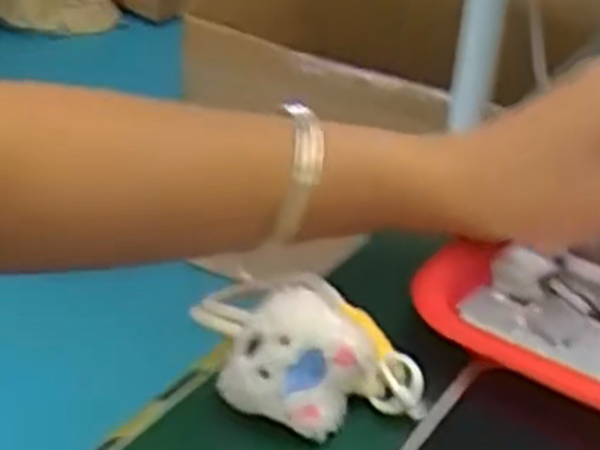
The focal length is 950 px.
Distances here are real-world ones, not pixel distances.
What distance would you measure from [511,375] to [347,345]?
2.71 inches

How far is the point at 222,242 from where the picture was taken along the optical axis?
1.290 feet

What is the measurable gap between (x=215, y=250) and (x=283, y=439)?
0.087 metres

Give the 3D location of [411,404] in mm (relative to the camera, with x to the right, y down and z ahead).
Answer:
(42, 68, 358)

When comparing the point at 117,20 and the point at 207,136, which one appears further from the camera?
the point at 117,20

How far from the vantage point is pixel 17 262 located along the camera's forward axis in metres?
0.378

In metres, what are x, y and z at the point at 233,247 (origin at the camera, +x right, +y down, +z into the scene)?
(-0.027, 0.009, 0.397)

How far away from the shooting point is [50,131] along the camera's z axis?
0.344 m

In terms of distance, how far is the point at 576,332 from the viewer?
1.248ft

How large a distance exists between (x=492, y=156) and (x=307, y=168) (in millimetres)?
73

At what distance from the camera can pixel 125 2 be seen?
1820 millimetres

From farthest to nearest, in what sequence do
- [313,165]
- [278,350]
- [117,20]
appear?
[117,20], [313,165], [278,350]

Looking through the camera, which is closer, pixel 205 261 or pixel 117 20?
pixel 205 261

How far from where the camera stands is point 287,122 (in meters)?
0.384

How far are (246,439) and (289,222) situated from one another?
0.087 metres

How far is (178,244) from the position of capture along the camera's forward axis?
389mm

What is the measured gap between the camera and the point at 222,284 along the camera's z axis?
0.415 m

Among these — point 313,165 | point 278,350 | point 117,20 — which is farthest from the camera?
point 117,20

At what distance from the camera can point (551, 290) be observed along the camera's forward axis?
0.392 metres

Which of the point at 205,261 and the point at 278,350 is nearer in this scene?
the point at 278,350

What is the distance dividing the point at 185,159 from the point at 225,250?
5.1cm

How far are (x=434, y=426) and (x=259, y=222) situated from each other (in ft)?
0.349

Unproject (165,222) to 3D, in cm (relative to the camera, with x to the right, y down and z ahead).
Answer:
(-5.3, -0.1, 38.2)
